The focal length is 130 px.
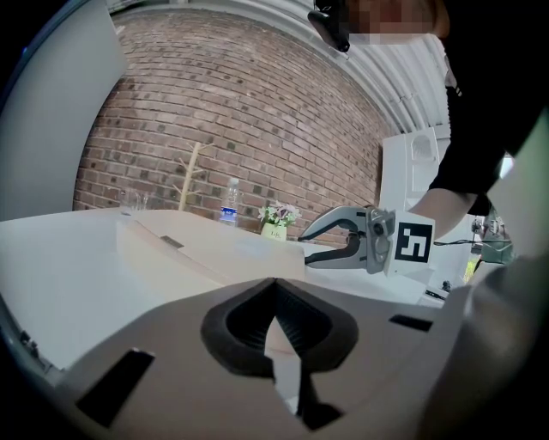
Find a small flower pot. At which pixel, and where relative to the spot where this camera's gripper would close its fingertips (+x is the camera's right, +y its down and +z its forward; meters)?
(275, 218), offset (-0.001, -0.046, 0.479)

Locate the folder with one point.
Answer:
(214, 250)

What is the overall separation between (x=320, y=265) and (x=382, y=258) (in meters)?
0.098

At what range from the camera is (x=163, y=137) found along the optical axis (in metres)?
0.437

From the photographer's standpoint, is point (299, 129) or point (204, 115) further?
point (299, 129)

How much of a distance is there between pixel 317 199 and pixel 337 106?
0.823 metres

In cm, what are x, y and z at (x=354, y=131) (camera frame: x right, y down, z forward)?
(70.2, -75.2, 90.3)

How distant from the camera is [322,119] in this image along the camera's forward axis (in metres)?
0.757

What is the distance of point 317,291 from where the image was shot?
0.259 feet

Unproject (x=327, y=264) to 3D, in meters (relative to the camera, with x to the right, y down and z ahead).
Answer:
(0.085, 0.076, 0.193)

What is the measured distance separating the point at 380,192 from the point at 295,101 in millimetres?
1085

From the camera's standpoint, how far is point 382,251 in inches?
6.22

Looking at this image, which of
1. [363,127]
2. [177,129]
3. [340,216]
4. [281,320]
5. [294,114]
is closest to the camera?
[281,320]

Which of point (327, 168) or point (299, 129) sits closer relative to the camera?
point (299, 129)

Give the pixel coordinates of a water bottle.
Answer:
(230, 203)

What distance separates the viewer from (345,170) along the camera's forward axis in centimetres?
88.9

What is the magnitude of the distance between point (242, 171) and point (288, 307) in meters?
0.627

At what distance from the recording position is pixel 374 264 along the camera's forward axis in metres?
0.168

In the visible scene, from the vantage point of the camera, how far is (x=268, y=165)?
659 mm

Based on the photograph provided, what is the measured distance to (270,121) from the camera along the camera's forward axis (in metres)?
0.629
